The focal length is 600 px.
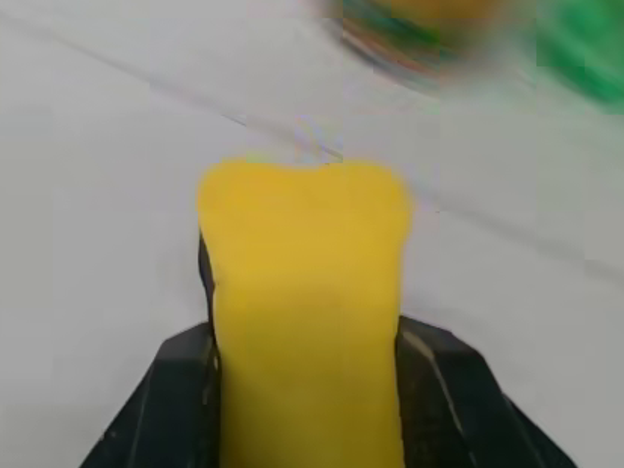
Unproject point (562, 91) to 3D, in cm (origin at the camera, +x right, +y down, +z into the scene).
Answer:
(9.5, -5.4, 24.7)

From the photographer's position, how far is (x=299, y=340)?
0.086 meters

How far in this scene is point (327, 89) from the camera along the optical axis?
211 mm

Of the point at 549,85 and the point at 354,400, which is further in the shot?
the point at 549,85

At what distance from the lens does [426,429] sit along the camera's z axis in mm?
76

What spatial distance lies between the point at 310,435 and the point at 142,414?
26 millimetres

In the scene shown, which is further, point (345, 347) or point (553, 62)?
point (553, 62)

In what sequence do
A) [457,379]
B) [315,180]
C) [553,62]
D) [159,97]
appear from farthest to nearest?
[553,62] > [159,97] > [315,180] > [457,379]

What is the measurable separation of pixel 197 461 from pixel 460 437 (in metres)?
0.029

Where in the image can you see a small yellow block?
(308, 376)

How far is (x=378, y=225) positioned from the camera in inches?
4.00

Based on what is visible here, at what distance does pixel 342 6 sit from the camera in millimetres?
226

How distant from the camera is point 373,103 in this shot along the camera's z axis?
214mm

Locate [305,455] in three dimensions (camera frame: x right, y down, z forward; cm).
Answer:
(-0.1, 3.1, 8.1)

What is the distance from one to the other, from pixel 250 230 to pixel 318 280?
0.014m

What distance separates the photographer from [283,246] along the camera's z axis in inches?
3.74

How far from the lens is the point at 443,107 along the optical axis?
0.222 metres
